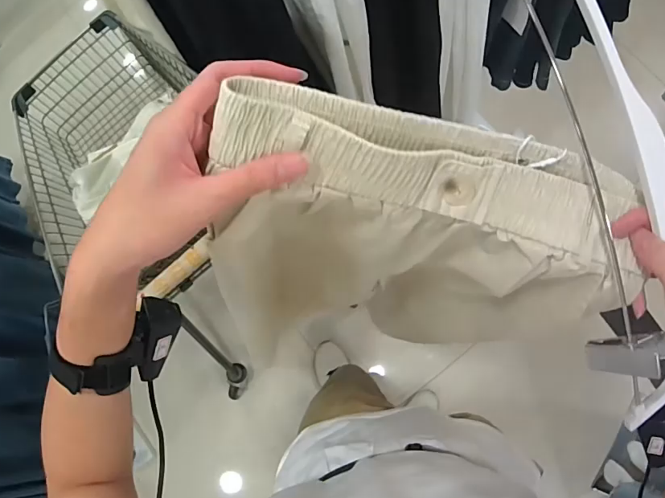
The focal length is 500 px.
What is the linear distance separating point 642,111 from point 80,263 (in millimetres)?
353

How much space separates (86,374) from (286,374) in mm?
1235

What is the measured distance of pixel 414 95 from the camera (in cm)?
74.2

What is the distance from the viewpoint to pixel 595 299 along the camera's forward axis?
1.019ft

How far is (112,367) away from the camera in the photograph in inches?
12.60

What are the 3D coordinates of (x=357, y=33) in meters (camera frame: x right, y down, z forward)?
(0.032, -0.247, 0.530)

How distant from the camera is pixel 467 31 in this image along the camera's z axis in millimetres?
705

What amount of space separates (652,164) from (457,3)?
482 mm

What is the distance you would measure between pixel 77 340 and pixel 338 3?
0.421 meters

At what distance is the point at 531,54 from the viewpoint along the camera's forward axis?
915 mm

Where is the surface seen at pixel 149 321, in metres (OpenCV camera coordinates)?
(-0.138, 0.055, 0.354)

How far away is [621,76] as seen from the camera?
0.248 meters

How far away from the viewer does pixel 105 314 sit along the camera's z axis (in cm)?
29.1

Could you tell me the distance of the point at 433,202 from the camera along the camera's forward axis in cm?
30.2

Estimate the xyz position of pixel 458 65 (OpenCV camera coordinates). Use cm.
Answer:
(22.0, -31.5, 79.2)

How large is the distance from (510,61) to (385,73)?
1.433 feet

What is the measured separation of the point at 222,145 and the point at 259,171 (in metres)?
0.026

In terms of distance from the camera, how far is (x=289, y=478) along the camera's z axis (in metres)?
0.546
